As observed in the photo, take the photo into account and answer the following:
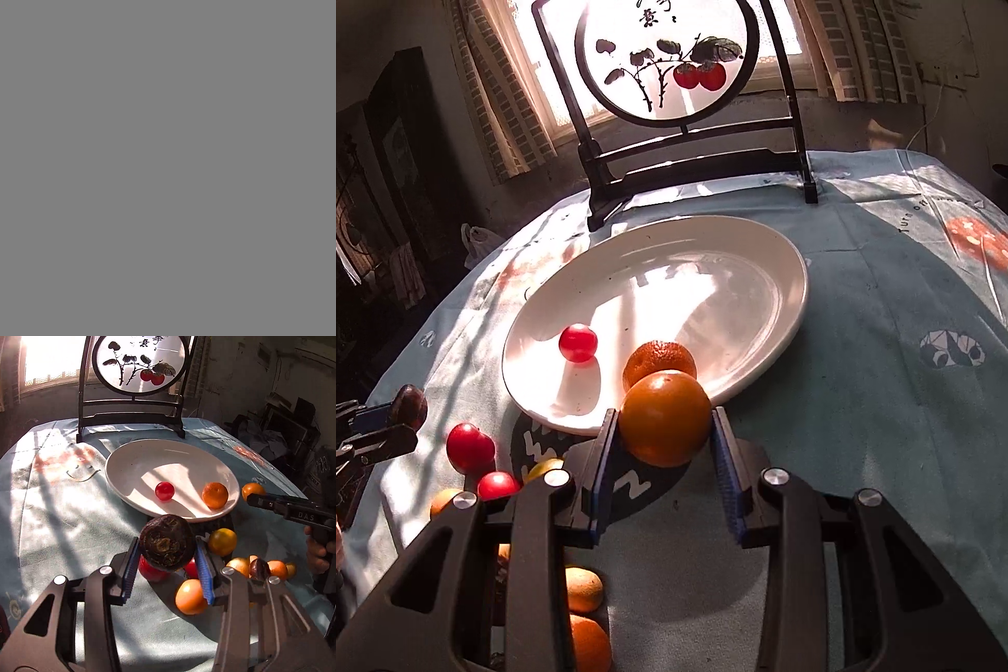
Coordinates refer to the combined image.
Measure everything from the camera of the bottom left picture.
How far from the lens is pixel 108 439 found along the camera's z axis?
0.390 metres

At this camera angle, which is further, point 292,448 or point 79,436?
point 292,448

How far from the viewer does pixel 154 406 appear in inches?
39.92

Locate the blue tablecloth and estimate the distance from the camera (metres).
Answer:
[63, 517], 0.198 metres

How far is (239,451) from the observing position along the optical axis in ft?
1.665

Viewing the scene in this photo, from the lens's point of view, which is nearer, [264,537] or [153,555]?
[153,555]

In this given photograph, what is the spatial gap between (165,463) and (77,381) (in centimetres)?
95.0

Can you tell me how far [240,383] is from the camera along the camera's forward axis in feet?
3.477

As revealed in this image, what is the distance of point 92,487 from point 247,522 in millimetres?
290

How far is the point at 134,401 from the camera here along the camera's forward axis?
431 mm

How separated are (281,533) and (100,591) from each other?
33.0cm

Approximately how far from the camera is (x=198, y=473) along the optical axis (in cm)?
34.7

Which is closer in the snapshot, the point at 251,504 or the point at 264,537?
the point at 251,504

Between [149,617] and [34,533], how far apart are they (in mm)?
188

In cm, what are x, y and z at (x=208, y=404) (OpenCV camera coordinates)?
(34.7, -85.3, 114.5)

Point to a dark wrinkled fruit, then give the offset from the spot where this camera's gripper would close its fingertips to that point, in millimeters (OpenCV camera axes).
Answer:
(167, 543), offset (1, -4, -23)

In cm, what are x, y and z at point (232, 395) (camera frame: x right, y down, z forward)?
(60.8, -101.2, 113.9)

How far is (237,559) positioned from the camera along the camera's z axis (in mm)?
177

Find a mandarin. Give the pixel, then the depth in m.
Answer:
[214, 495], 0.252 m

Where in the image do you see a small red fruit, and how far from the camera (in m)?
[164,490], 0.246 m

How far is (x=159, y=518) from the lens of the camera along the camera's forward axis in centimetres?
11.8
